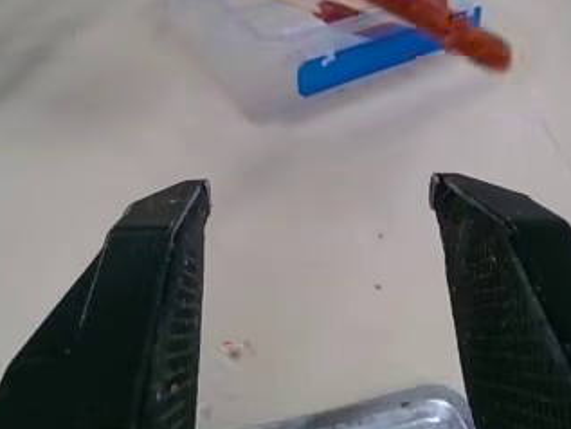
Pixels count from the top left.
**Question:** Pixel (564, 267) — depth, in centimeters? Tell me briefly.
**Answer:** Pixel (564, 267) has a depth from the camera of 7.0 centimeters.

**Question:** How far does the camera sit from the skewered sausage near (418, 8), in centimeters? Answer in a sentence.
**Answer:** Relative to the camera, the skewered sausage near (418, 8) sits at a depth of 33.3 centimeters.

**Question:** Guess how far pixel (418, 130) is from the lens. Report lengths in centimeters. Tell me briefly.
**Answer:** By my estimate, pixel (418, 130) is 43.1 centimeters from the camera.

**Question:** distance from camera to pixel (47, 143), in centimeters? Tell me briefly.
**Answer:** Pixel (47, 143) sits 38.2 centimeters from the camera.

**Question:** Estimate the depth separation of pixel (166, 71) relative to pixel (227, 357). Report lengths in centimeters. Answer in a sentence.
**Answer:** Along the viewing axis, pixel (166, 71) lies beyond pixel (227, 357) by 13.0 centimeters.

